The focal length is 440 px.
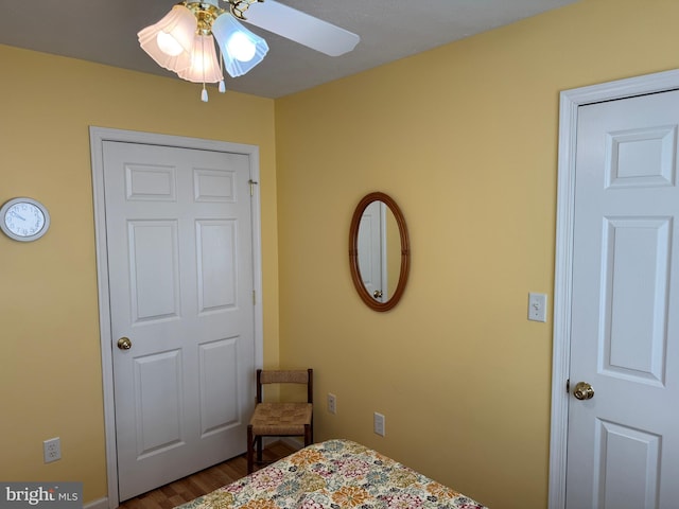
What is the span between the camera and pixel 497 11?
5.84 feet

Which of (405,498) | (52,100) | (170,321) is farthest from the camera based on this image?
(170,321)

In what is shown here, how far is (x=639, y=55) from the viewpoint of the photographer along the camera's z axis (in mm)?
1581

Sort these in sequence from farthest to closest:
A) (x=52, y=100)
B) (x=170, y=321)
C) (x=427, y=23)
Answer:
(x=170, y=321)
(x=52, y=100)
(x=427, y=23)

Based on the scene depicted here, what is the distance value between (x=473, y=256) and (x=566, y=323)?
0.49 m

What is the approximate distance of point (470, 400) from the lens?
214cm

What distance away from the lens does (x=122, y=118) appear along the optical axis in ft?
8.14

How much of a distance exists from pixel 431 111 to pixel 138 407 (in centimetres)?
234

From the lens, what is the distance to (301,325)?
3.07 meters

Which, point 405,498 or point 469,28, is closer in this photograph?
point 405,498

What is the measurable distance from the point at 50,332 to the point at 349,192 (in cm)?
177

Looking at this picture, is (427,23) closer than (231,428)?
Yes

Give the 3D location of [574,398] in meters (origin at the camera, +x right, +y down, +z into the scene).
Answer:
(0.96, 0.59, 1.82)

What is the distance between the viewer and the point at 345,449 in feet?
6.13

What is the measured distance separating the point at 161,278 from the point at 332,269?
1.04 meters

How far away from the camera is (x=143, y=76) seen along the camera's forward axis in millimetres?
2537

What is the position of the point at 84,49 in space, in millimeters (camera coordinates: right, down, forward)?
(-1244, -1001, 2168)

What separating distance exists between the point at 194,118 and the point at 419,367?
6.56ft

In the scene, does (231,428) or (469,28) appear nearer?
(469,28)

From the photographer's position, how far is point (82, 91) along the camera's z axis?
92.0 inches

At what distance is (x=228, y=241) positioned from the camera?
297cm

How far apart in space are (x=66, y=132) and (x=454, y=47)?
1997 millimetres

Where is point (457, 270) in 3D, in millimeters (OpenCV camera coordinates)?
(575, 80, 2160)
